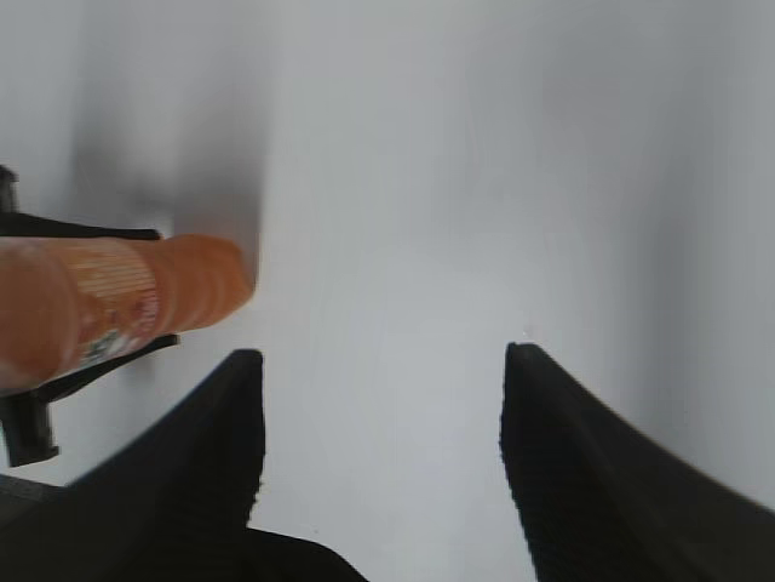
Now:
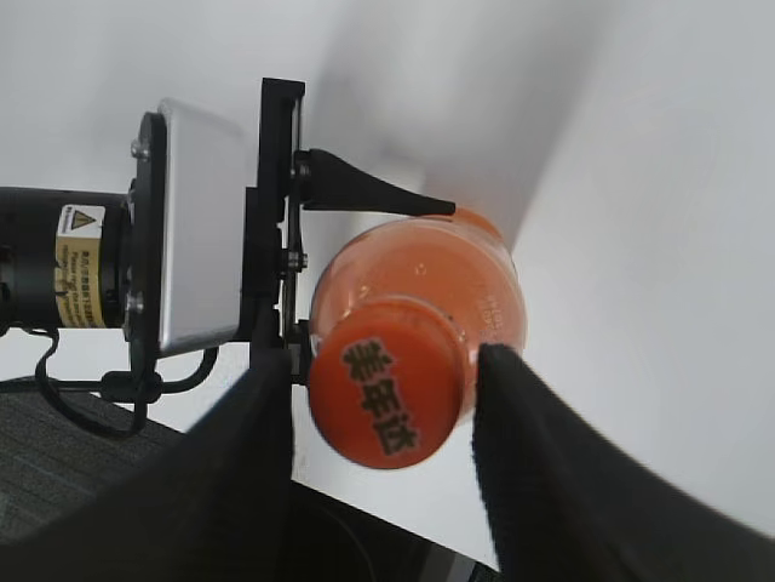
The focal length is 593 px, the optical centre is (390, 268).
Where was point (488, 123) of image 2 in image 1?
[208, 160]
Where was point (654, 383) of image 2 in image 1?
[393, 340]
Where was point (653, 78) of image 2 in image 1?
[316, 94]
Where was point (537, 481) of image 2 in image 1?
on the gripper
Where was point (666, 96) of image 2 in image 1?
[330, 106]
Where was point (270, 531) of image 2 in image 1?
on the gripper
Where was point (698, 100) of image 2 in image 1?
[353, 102]
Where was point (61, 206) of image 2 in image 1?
out of view
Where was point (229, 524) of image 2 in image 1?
on the gripper
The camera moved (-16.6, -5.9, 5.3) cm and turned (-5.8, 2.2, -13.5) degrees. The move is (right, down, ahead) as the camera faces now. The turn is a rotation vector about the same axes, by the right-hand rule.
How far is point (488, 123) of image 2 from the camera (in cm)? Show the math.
In image 1: (208, 160)
Lens distortion: small
With the camera's turn undone = (208, 160) rotated by (5.8, -2.2, 13.5) degrees = (216, 51)
Disparity in x = 216 - 488 = -272 px
Pixels from centre = 216 - 390 = -174 px
Depth = (focal length × move right - pixels from centre × move ahead) / disparity = (593 × (-16.6) - (-174) × 5.3) / (-272) = (-9843.8 - (-922.2)) / (-272) = -8921.6 / (-272) = 32.8 cm
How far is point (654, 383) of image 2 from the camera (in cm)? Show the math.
In image 1: (393, 340)
Lens distortion: small
With the camera's turn undone = (393, 340) rotated by (5.8, -2.2, 13.5) degrees = (361, 276)
Disparity in x = 361 - 654 = -293 px
Pixels from centre = 361 - 390 = -29 px
Depth = (focal length × move right - pixels from centre × move ahead) / disparity = (593 × (-16.6) - (-29) × 5.3) / (-293) = (-9843.8 - (-153.7)) / (-293) = -9690.1 / (-293) = 33.1 cm
